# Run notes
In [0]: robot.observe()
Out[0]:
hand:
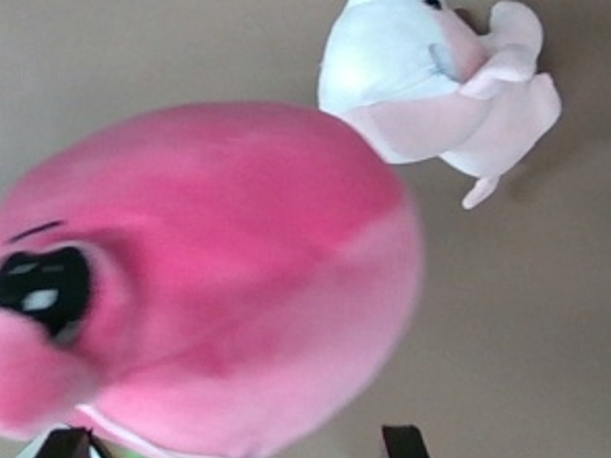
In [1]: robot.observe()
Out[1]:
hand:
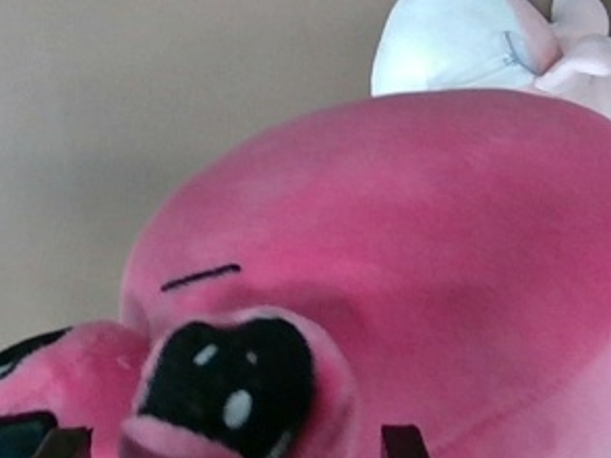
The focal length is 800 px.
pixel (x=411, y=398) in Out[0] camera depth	74 centimetres
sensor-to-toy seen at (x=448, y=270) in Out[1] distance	19 centimetres
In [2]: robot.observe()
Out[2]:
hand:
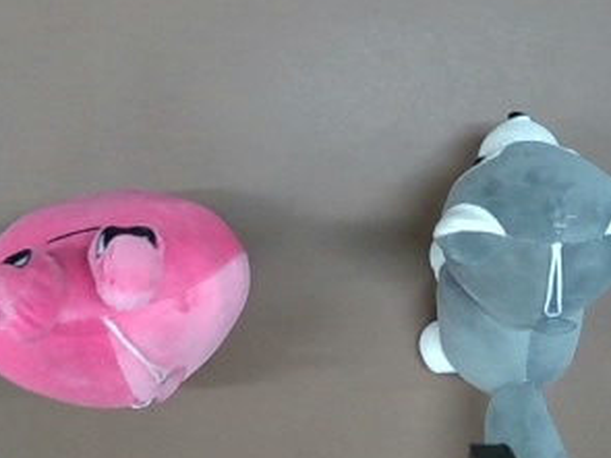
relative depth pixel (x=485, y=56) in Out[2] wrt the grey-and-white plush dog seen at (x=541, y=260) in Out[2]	14 centimetres
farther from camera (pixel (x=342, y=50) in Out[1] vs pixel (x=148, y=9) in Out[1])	pixel (x=148, y=9) in Out[1]
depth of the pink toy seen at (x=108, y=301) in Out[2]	46 centimetres
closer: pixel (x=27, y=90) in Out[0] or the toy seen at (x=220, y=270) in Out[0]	the toy seen at (x=220, y=270) in Out[0]
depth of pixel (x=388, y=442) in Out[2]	65 centimetres
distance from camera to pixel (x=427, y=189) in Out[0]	65 centimetres
